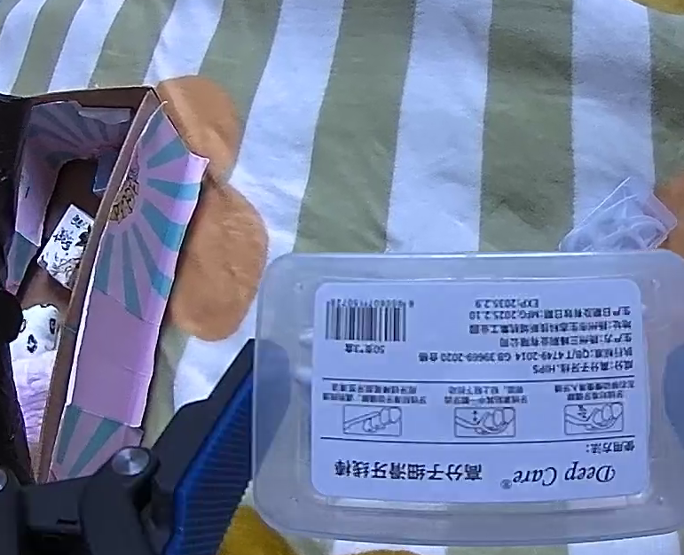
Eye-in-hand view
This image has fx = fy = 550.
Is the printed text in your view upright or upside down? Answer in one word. Upside-down
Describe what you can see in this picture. A gripper is at a clear plastic box of dental floss picks with a white printed label, above a striped cloth with an open pink-and-teal patterned box on the left and a small clear plastic packet on the right.
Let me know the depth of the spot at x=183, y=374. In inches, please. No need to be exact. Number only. 16
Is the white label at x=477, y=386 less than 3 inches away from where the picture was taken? No.
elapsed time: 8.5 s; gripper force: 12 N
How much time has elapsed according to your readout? The elapsed time is 8.5 s.
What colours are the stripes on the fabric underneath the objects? The stripes are green and white.
